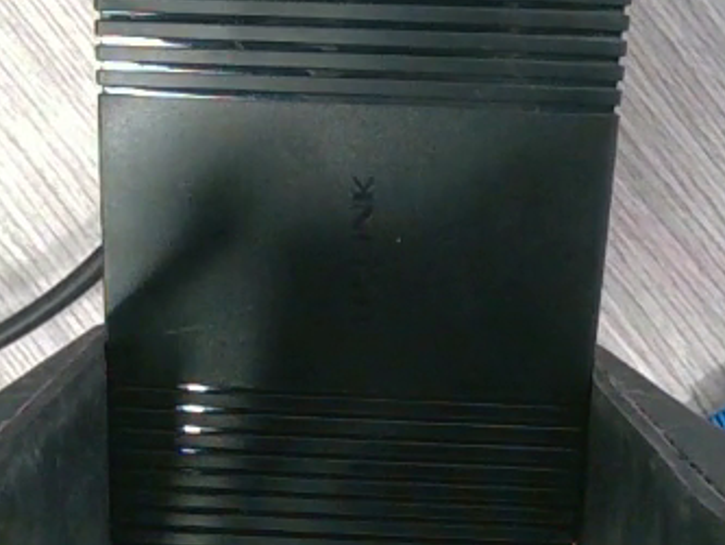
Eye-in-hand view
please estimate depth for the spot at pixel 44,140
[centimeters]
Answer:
Somewhere near 26.8 cm.
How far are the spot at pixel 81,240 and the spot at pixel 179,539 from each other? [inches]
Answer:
I get 6.2 in.
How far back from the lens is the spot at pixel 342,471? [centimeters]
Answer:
Around 12.7 cm.
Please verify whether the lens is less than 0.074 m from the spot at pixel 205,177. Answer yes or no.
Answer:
no
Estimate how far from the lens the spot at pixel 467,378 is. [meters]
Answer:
About 0.124 m.
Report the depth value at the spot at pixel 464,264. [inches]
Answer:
Its depth is about 4.7 in.
